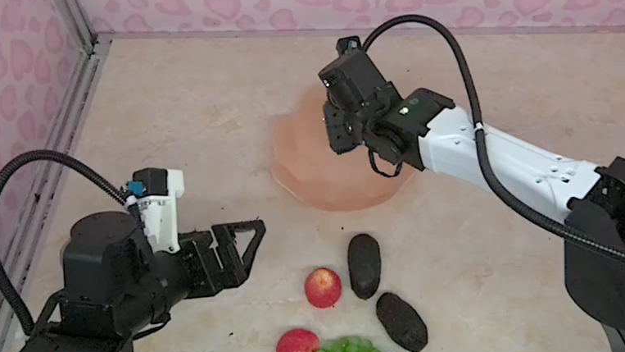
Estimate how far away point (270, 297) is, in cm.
89.7
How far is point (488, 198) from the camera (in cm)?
99.3
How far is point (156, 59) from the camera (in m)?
1.200
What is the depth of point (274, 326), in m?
0.869
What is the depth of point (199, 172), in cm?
104.1
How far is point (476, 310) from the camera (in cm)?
88.7
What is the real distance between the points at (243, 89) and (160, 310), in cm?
58.5
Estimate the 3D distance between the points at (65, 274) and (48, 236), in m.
0.495
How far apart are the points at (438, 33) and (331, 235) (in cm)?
38.8
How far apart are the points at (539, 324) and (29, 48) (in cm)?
95.4
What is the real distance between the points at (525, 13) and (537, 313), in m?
0.603
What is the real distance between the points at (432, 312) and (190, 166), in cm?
46.3
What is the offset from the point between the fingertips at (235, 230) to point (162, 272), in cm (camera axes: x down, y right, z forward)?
1.4, -5.3, -11.8
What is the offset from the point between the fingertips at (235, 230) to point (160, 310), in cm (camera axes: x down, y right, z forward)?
4.8, -5.1, -13.1
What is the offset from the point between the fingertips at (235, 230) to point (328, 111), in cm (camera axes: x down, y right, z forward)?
-14.1, 10.9, 8.8
